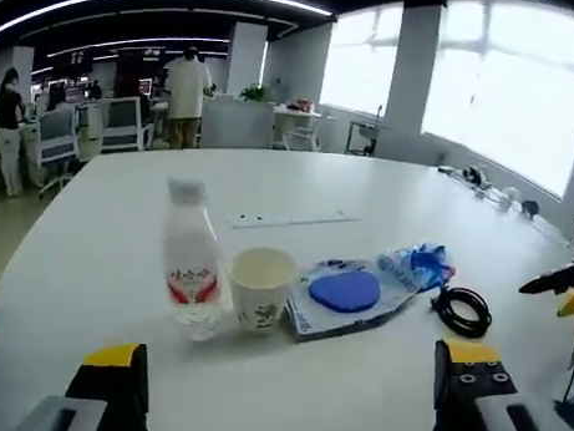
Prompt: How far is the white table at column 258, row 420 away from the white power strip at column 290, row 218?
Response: 0.404 m.

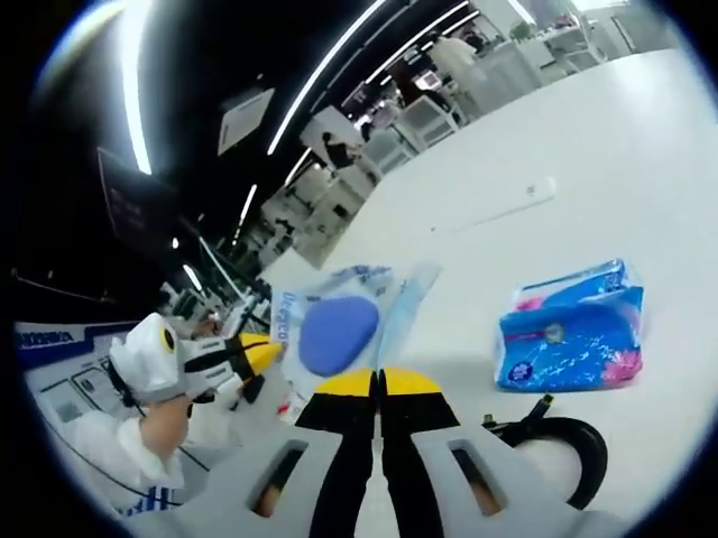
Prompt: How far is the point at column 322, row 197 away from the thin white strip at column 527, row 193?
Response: 4.518 m.

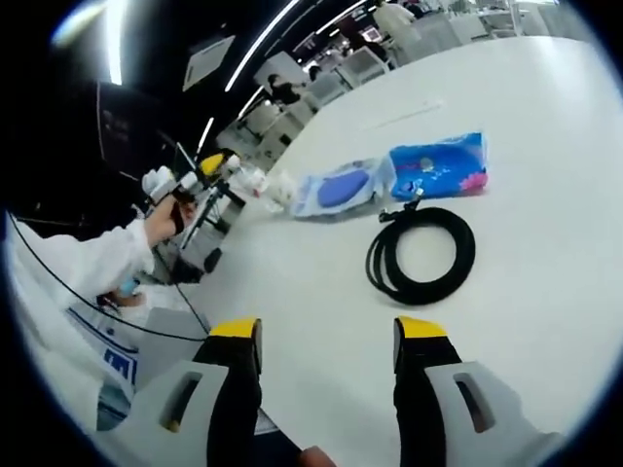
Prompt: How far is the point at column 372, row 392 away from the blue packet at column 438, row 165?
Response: 0.260 m.

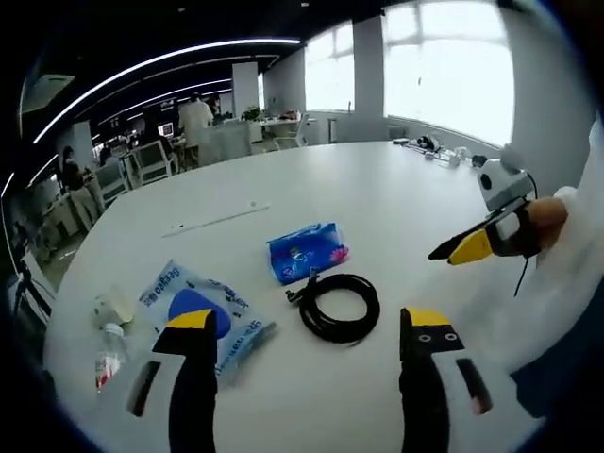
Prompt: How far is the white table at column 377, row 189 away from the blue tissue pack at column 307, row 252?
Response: 0.352 m.

